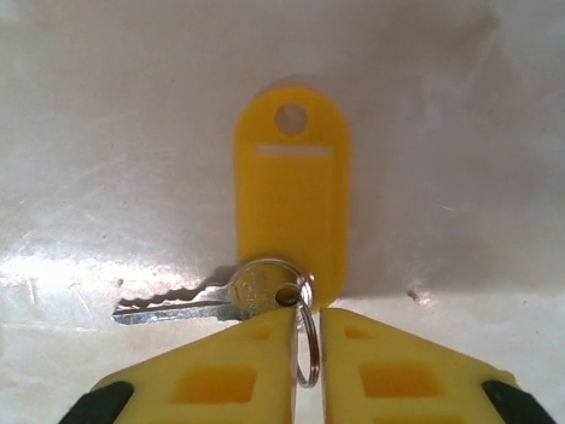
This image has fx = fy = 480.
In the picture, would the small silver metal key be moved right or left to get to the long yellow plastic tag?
right
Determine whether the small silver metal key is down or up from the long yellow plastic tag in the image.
down
